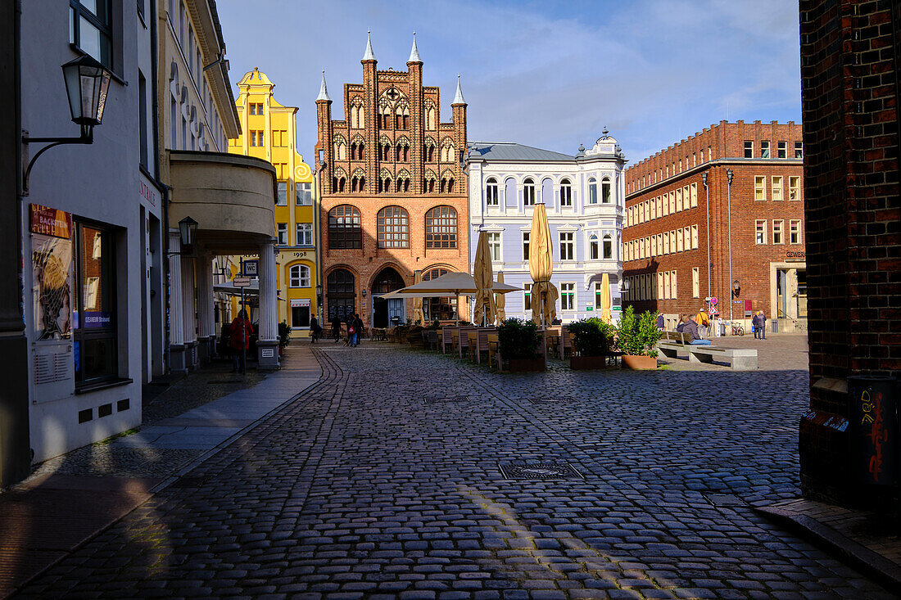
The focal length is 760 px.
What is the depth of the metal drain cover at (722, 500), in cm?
604.7
